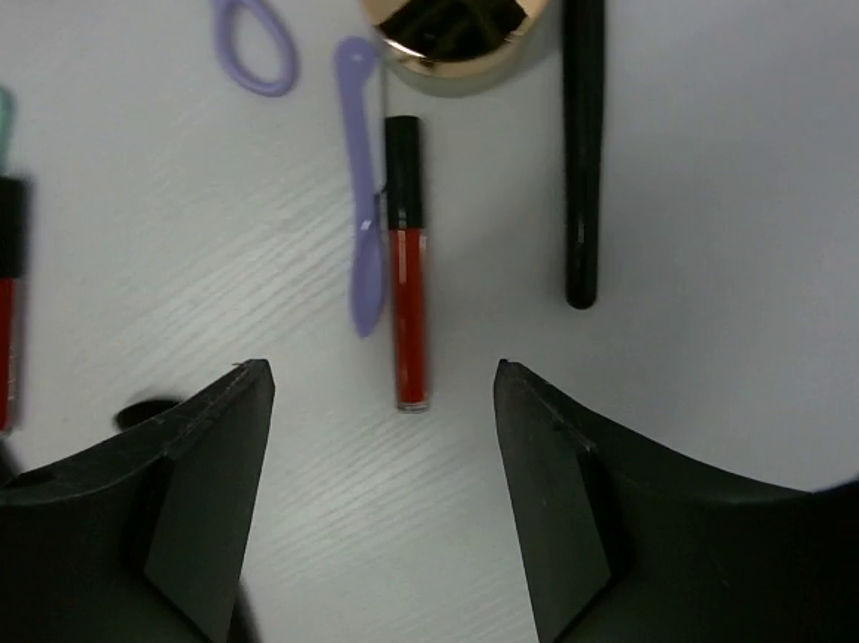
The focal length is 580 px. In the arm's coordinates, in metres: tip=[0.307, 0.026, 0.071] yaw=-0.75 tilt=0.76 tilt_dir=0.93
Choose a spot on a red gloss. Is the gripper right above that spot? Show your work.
Red gloss: at (408, 281)
Going straight down, the gripper lands at: (400, 336)
Gap right in the image ≈ 0.004 m
Gap up in the image ≈ 0.020 m
Image right, in the arm's axes = (cos(yaw), sin(yaw)) = (cos(-0.75), sin(-0.75)) = (0.732, -0.682)
Image up, in the arm's axes = (-sin(yaw), cos(yaw)) = (0.682, 0.732)
Move = gap right × image right + gap up × image up = 0.004 × (0.732, -0.682) + 0.020 × (0.682, 0.732) = (0.017, 0.012) m
Goal = tip + move = (0.307, 0.026) + (0.017, 0.012) = (0.324, 0.038) m
Length of the move = √(0.017² + 0.012²) = 0.021 m
Lined up (within 0.02 m)? 0.021 ≥ 0.02, so no
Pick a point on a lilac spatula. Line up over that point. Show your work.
Lilac spatula: at (361, 192)
Going straight down, the gripper lands at: (400, 336)
Gap right in the image ≈ -0.014 m
Gap up in the image ≈ 0.051 m
Image right, in the arm's axes = (cos(yaw), sin(yaw)) = (cos(-0.75), sin(-0.75)) = (0.732, -0.682)
Image up, in the arm's axes = (-sin(yaw), cos(yaw)) = (0.682, 0.732)
Move = gap right × image right + gap up × image up = -0.014 × (0.732, -0.682) + 0.051 × (0.682, 0.732) = (0.025, 0.047) m
Goal = tip + move = (0.307, 0.026) + (0.025, 0.047) = (0.332, 0.073) m
Length of the move = √(0.025² + 0.047²) = 0.053 m
Lined up to begin with (within 0.02 m)? 0.053 ≥ 0.02, so no
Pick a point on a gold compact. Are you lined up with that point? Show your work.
Gold compact: at (457, 0)
Going straight down, the gripper lands at: (400, 336)
Gap right in the image ≈ 0.019 m
Gap up in the image ≈ 0.100 m
Image right, in the arm's axes = (cos(yaw), sin(yaw)) = (cos(-0.75), sin(-0.75)) = (0.732, -0.682)
Image up, in the arm's axes = (-sin(yaw), cos(yaw)) = (0.682, 0.732)
Move = gap right × image right + gap up × image up = 0.019 × (0.732, -0.682) + 0.100 × (0.682, 0.732) = (0.082, 0.060) m
Goal = tip + move = (0.307, 0.026) + (0.082, 0.060) = (0.389, 0.086) m
Length of the move = √(0.082² + 0.060²) = 0.102 m
Lined up (within 0.02 m)? 0.102 ≥ 0.02, so no
